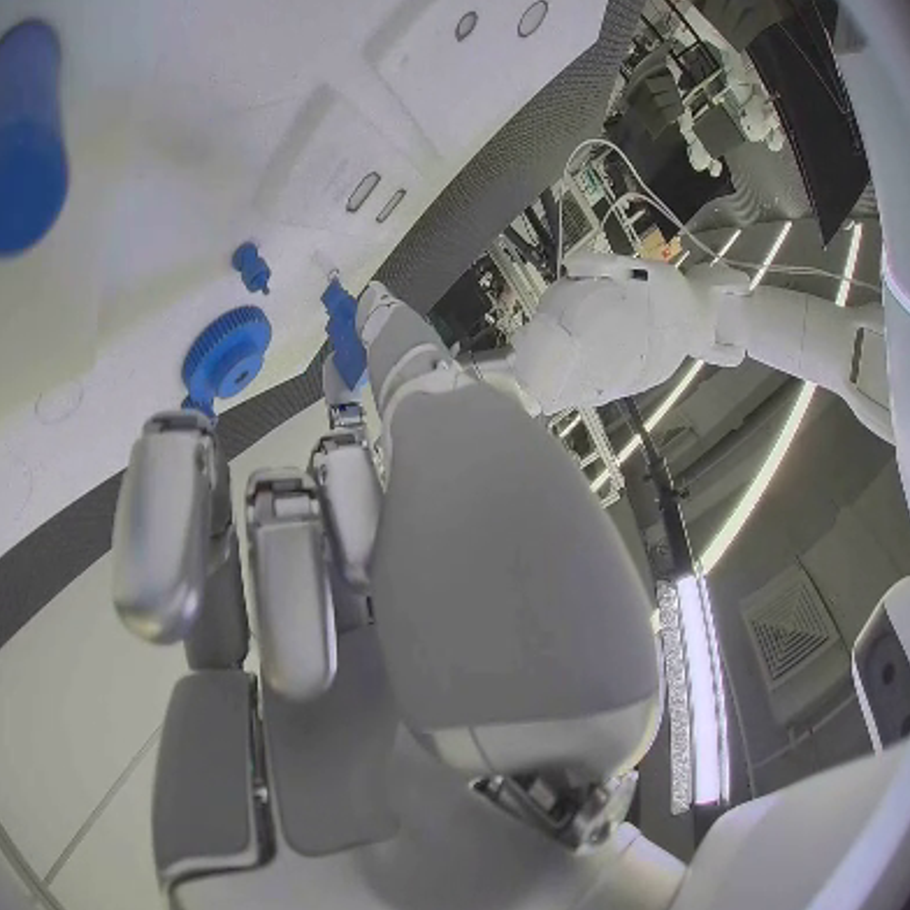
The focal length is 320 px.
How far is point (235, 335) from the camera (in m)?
0.159
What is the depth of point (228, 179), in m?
0.090
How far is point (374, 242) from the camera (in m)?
0.232
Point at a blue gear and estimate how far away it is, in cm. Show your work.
Location: (226, 358)
Edges: (186, 397), (265, 318)
Size in pixels = sqrt((265 - 186)^2 + (397 - 318)^2) = 112 px
True size: about 6.1 cm
Depth = focal length * true size / size in pixels = 320 * 6.1 / 112 = 17.4 cm
